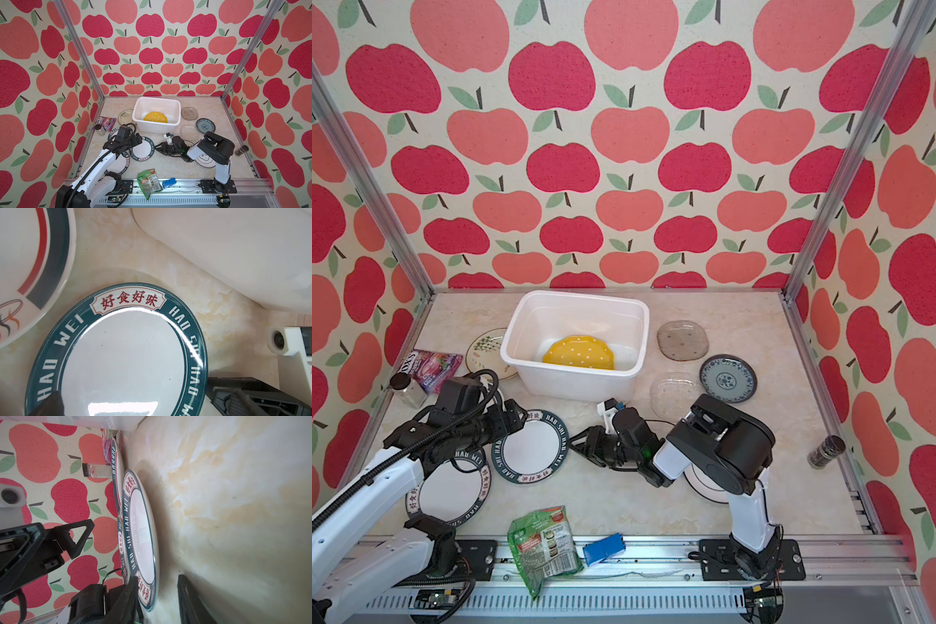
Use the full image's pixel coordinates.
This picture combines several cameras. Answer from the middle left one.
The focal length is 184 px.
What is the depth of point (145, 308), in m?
0.197
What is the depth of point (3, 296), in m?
0.141
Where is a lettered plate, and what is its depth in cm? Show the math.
Location: (115, 372)
Edges: (31, 372), (206, 372)
Span in the image = 206 - 31 = 175 px
Real span ~ 18.5 cm
Distance = focal length * real span / span in the image = 184 * 18.5 / 175 = 19.5 cm
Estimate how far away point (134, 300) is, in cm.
18.8
